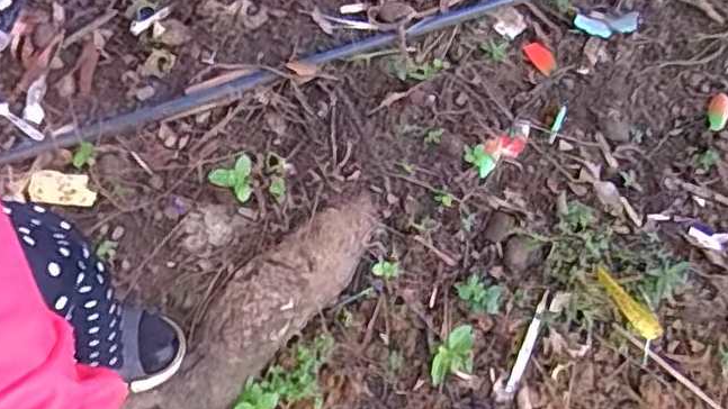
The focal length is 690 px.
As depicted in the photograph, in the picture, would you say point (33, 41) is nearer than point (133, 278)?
No

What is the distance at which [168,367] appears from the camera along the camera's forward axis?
0.816 metres

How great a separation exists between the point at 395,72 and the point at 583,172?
311mm

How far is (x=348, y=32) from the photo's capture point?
1.066 meters

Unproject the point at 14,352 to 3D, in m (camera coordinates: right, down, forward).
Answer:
(-0.160, 0.067, 0.326)

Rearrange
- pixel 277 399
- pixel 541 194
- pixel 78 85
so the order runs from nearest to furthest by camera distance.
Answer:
pixel 277 399
pixel 541 194
pixel 78 85

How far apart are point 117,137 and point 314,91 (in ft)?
0.976

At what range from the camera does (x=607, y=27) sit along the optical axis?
3.585ft

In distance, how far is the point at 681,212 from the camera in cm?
95.9

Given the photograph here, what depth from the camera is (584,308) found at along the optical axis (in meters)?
0.877

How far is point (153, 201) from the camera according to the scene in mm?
972

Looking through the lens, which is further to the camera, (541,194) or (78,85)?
(78,85)

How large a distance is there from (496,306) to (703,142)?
422 millimetres

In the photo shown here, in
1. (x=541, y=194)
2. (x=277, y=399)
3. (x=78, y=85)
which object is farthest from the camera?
(x=78, y=85)

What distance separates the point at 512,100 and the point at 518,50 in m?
0.097

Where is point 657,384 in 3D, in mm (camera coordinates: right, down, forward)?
(378, 232, 882)

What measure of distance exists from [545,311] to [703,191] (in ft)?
1.023

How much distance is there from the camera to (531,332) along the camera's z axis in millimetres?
890

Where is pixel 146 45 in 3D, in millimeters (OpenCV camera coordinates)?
(-340, -250, 1084)

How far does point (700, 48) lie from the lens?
1.086 metres

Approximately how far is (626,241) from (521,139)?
0.680 feet

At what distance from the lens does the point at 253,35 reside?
1.084 m

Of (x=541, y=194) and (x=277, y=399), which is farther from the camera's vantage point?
(x=541, y=194)
